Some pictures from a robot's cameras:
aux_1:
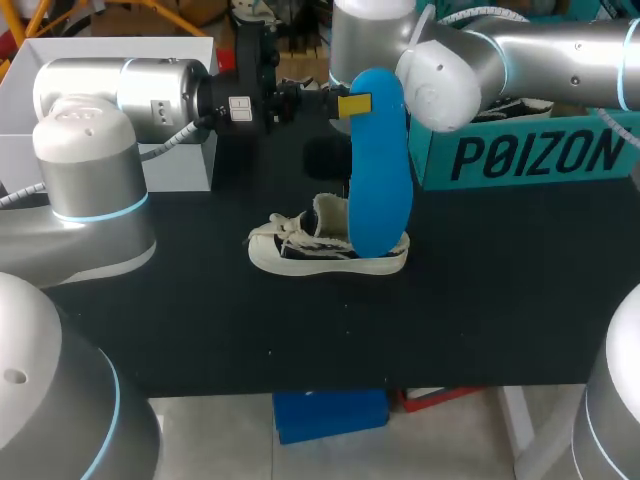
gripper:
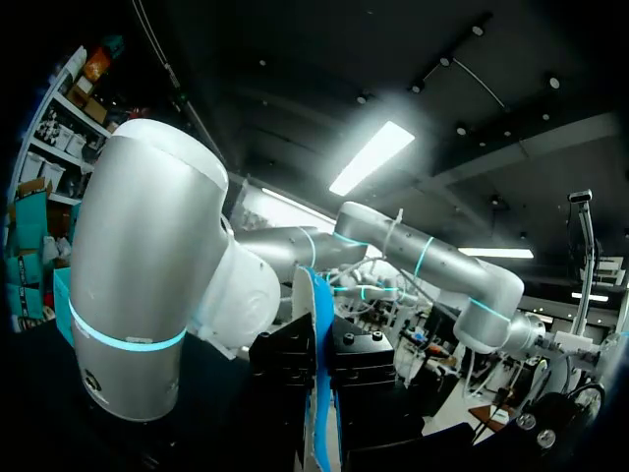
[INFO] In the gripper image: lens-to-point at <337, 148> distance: 2.87 m
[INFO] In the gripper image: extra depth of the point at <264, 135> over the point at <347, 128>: 0.78 m
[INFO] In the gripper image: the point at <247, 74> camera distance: 1.87 m
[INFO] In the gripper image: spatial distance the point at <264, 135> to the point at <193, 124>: 1.45 m
